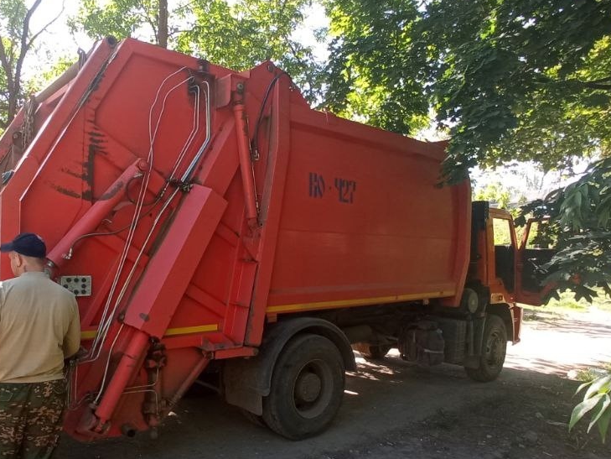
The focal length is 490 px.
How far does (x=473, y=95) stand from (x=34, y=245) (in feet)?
13.3

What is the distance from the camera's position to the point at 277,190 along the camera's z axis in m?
3.96

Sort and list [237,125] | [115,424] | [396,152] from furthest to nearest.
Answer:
1. [396,152]
2. [237,125]
3. [115,424]

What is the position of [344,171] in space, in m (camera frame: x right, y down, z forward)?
(0.33, -0.53, 4.68)

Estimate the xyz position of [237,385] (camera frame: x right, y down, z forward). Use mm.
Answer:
(-574, 1302, 4034)

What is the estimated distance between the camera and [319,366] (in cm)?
447

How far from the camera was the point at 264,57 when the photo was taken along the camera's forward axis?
10.3 m

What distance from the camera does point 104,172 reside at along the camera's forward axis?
320cm

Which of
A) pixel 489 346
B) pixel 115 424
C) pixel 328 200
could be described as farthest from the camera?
pixel 489 346

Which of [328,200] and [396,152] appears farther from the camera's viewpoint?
[396,152]

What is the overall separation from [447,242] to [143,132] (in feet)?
13.2

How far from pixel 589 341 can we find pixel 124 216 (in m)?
11.2

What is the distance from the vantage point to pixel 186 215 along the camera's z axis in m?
3.42

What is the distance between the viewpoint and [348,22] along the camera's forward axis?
7272 millimetres

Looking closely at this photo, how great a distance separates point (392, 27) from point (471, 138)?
2030mm

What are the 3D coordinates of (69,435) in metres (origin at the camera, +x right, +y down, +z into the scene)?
(-1.53, 1.34, 2.97)

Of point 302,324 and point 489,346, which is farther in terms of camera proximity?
point 489,346

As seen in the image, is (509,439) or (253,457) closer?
(253,457)

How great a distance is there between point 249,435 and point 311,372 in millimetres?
776

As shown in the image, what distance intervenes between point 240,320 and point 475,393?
369cm

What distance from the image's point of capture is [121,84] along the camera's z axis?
10.8ft

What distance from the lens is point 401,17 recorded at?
5.98 m

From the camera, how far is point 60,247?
291cm
